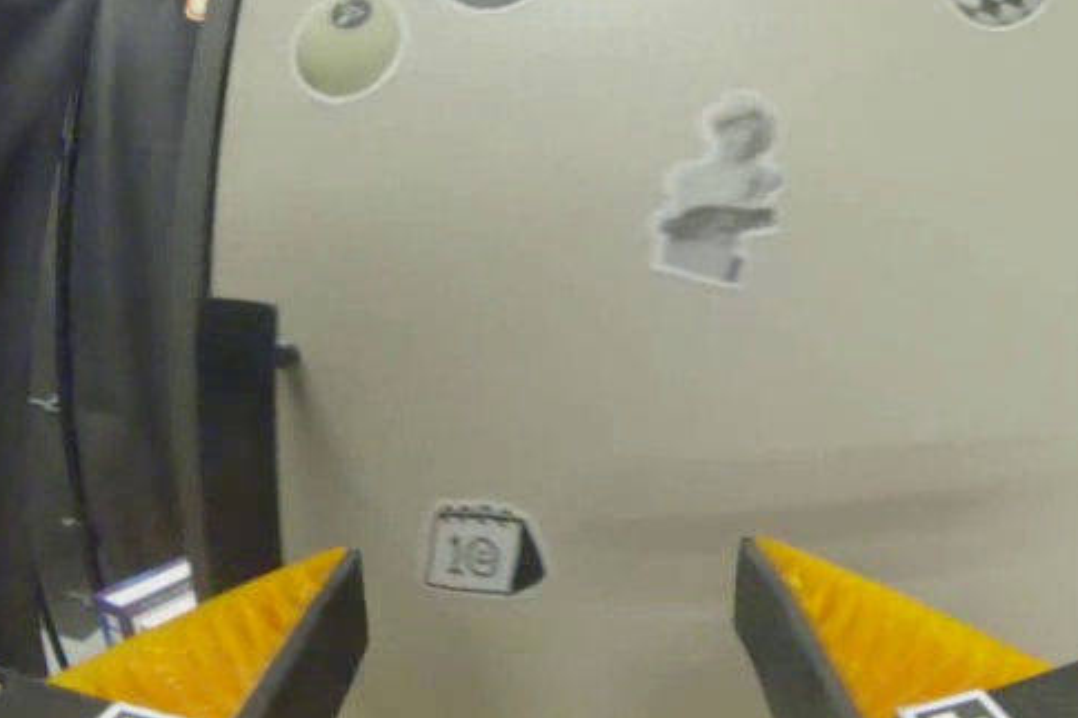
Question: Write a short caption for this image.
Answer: A gripper faces a pale surface dotted with stickers.

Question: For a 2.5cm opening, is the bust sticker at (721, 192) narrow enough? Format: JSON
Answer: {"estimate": false}

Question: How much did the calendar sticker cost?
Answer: The photo can't tell.

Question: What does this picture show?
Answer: A pale, flat surface with several cut-out stickers on it, seen between two orange and dark grey gripper fingers, with dark fabric on the left.

